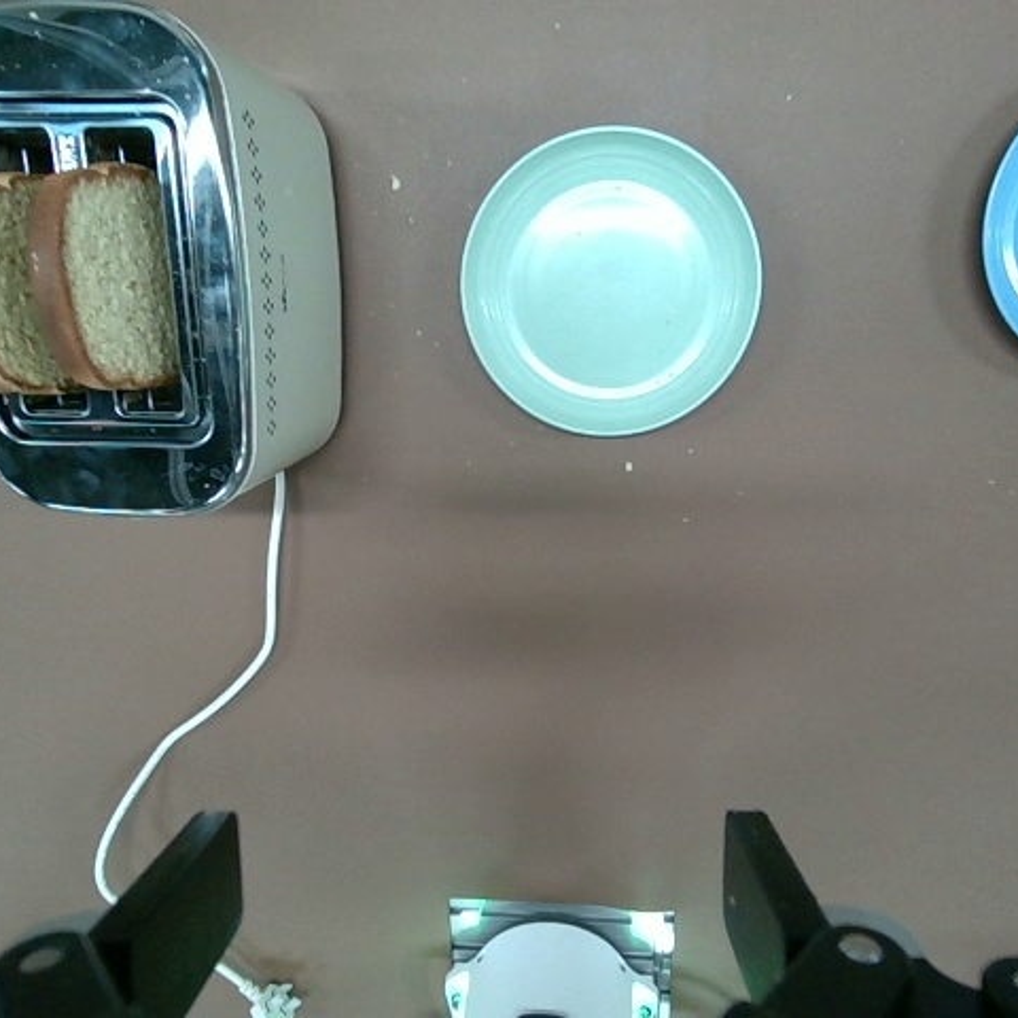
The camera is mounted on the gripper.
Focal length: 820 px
the mint-green plate at (611, 253) width (real) (meters) = 0.20
the slice at (98, 227) width (real) (meters) = 0.07
the slice at (98, 227) tip-to-tip length (meters) = 0.10
farther object (the slice at (98, 227) | the mint-green plate at (611, 253)) = mint-green plate
